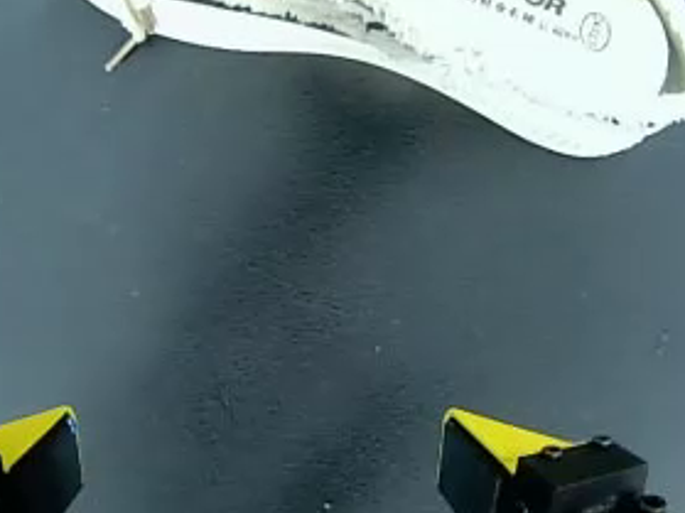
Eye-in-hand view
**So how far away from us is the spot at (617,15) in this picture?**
6.1 inches

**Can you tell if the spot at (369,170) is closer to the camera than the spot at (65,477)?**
No

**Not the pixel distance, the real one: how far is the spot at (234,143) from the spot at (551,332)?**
6.0 inches

